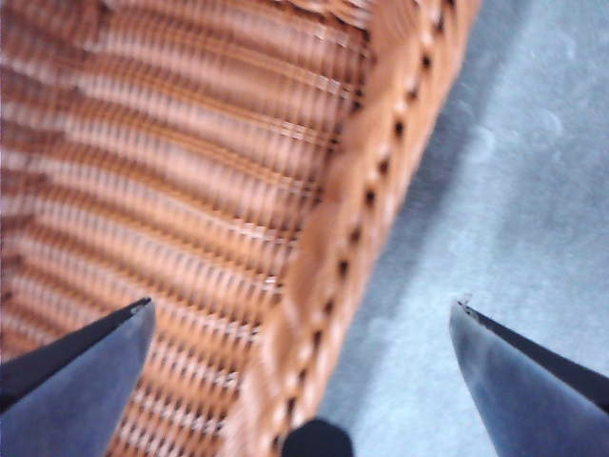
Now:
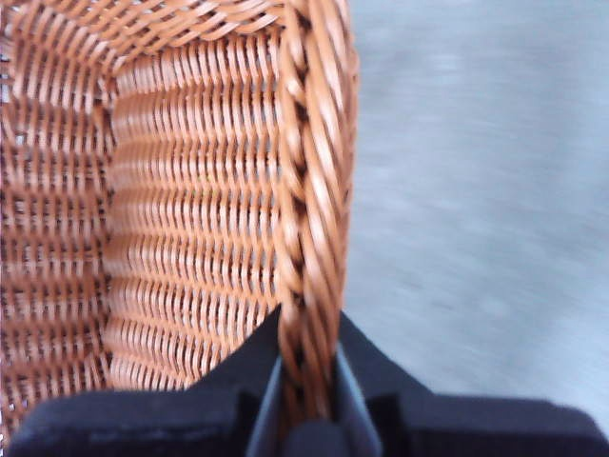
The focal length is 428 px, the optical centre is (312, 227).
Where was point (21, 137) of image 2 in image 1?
out of view
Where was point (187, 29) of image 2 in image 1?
out of view
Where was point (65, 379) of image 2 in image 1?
out of view
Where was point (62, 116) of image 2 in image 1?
out of view
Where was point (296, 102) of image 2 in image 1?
moved
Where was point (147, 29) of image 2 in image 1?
out of view
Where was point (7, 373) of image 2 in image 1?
out of view
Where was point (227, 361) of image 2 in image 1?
on the gripper
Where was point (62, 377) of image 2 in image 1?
out of view
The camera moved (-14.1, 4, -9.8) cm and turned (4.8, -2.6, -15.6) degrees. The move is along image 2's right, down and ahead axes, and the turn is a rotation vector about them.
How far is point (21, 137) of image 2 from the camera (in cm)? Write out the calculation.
Same point in image 1: out of view, so can't triangulate
Depth ~ 23.4 cm
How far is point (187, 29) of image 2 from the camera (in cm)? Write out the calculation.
Same point in image 1: out of view, so can't triangulate
Depth ~ 21.2 cm
